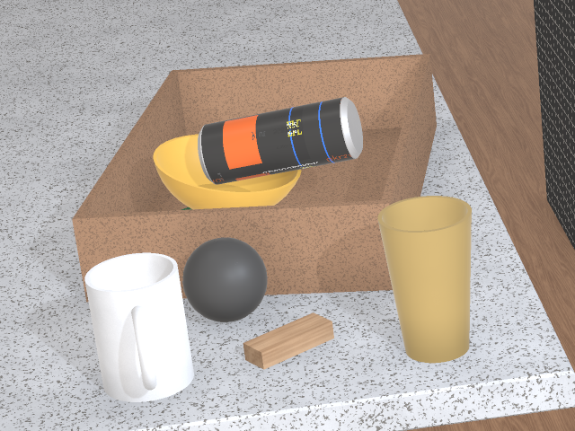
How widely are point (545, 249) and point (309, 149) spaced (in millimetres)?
1712

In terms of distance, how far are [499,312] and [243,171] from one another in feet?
0.898

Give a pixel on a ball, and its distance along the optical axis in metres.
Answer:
(225, 279), 1.390 metres

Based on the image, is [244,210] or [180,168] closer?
[244,210]

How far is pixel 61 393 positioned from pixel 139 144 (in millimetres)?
365

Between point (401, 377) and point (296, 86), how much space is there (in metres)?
0.546

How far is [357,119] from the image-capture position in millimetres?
1538

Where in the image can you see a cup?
(430, 274)

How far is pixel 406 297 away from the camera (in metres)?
1.306

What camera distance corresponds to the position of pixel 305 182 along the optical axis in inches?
66.24

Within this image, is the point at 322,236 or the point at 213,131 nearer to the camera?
the point at 322,236

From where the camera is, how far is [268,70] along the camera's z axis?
1.789 metres

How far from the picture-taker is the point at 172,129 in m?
1.773

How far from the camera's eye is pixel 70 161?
5.980ft

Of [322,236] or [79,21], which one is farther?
[79,21]

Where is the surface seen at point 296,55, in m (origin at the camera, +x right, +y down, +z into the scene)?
(0.010, -0.183, 2.066)

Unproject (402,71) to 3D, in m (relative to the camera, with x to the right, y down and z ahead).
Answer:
(0.113, -0.141, 1.768)

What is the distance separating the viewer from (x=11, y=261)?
159.7cm

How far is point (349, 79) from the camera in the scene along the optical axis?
1.780 metres
